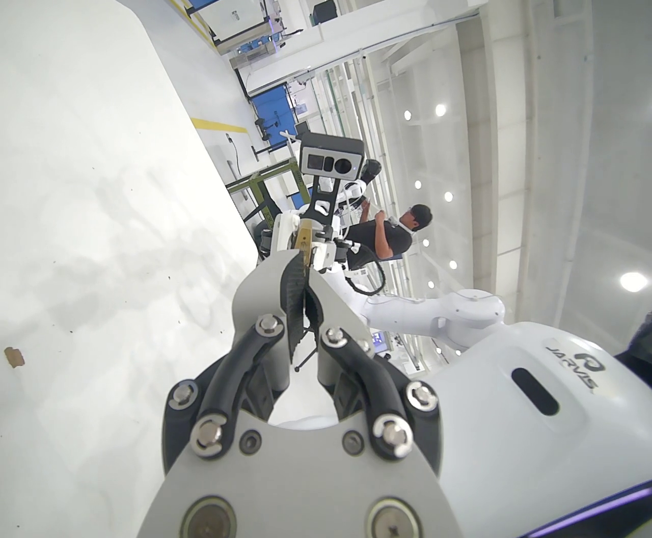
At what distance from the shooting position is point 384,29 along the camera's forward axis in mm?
3290

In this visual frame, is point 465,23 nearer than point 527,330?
No

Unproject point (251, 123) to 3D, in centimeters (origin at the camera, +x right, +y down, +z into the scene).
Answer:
(-115.3, -298.5, 481.4)

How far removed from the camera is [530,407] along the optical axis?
0.919 feet

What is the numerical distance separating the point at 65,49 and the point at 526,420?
0.701 metres

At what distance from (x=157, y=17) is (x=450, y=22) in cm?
358.5

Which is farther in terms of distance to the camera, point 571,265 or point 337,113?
point 337,113

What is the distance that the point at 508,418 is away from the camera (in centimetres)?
28.9

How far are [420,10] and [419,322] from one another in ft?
15.267

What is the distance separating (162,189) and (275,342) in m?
0.383

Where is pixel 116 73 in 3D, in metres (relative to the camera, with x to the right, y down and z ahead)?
(-0.281, -0.291, 0.326)

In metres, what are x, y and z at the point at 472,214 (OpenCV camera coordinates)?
(2.898, -1.011, 4.207)

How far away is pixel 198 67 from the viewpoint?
9.454ft

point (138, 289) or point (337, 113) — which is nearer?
point (138, 289)

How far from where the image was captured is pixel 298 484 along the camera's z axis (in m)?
0.051

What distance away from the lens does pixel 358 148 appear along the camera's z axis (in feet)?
0.805

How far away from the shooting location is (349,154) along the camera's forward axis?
0.245 m

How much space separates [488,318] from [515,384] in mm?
205

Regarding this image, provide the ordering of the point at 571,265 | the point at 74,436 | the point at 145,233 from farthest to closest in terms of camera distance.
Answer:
the point at 571,265 > the point at 145,233 > the point at 74,436

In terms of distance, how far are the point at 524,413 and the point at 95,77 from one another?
0.686 m

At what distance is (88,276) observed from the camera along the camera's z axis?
0.689ft

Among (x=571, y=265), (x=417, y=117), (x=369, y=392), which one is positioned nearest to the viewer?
(x=369, y=392)

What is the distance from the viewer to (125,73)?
346 millimetres
